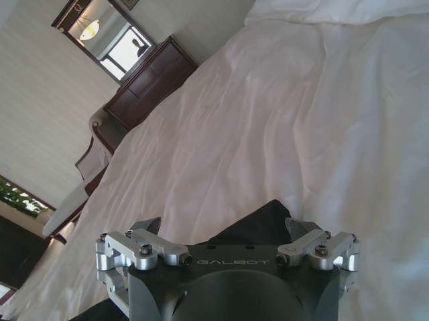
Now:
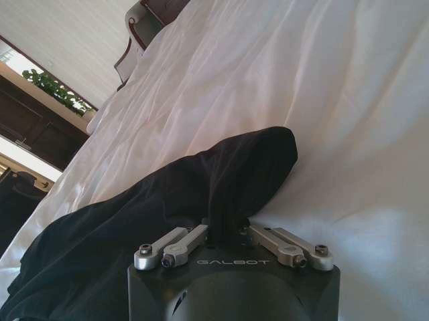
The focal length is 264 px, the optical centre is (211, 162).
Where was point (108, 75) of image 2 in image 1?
[67, 173]
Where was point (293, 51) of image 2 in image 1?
[260, 155]
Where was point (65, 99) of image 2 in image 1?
[17, 202]
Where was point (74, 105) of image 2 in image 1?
[27, 207]
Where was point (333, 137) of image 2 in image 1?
[303, 213]
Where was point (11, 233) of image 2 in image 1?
out of view
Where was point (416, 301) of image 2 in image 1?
[372, 300]
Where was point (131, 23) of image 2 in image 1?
[94, 126]
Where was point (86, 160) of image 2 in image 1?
[71, 262]
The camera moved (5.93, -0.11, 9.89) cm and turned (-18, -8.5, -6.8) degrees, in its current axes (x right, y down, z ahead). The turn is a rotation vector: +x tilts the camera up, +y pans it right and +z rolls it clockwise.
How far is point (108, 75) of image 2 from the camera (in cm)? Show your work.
Same point in image 1: (67, 173)
Lens distortion: small
With the camera's turn undone = (67, 173) rotated by (18, 8.5, 6.8) degrees = (114, 76)
Parallax in x = 114 - 108 = 6 px, too small to triangulate
Depth ≈ 398.5 cm
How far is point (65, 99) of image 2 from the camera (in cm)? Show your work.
Same point in image 1: (17, 202)
Lens distortion: small
With the camera's turn undone = (17, 202) rotated by (18, 8.5, 6.8) degrees = (71, 99)
Parallax in x = 71 - 65 = 6 px, too small to triangulate
Depth ≈ 475.2 cm
